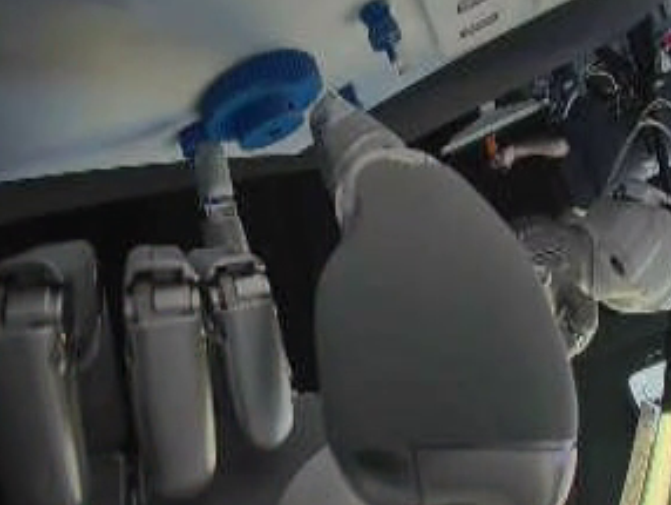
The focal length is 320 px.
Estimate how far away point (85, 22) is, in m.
0.068
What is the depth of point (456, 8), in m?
0.128
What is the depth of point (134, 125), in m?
0.135
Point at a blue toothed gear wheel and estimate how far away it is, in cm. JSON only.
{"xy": [266, 97], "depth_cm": 13.9}
